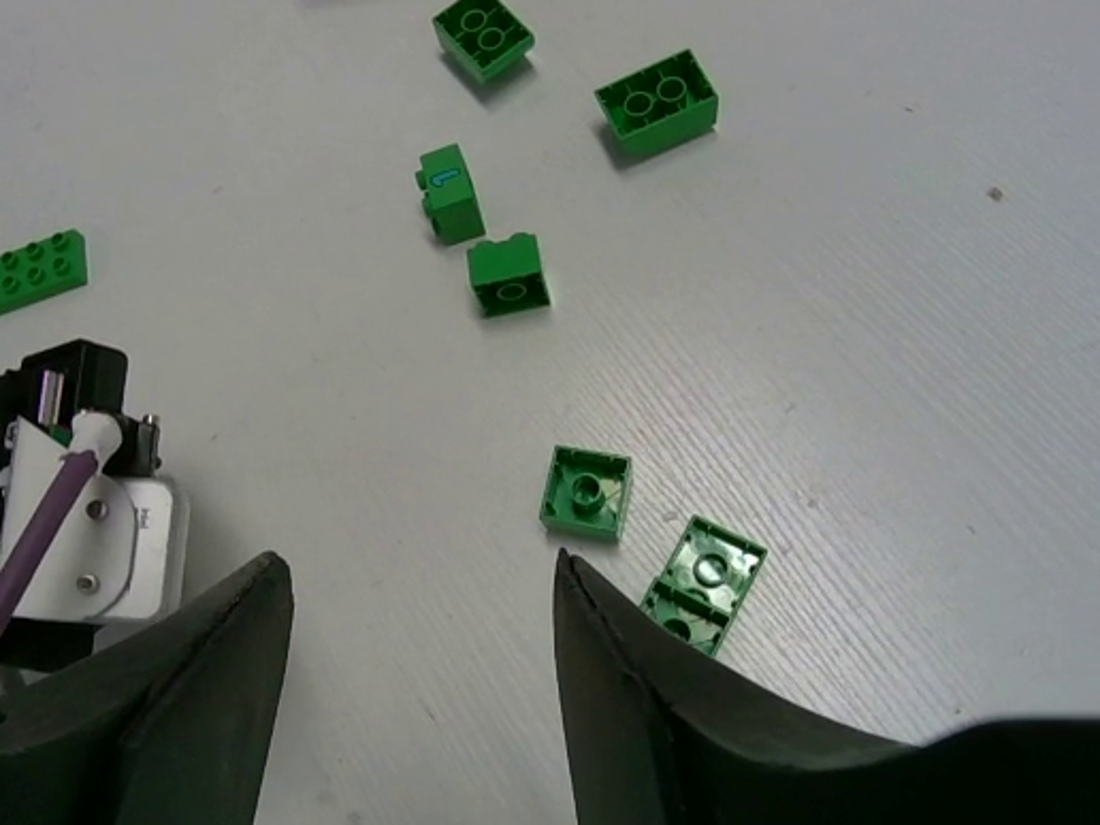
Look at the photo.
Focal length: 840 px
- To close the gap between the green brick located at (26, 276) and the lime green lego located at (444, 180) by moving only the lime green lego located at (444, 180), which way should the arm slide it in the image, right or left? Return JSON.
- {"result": "left"}
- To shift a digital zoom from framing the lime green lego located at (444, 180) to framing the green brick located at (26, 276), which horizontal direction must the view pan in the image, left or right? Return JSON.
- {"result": "left"}
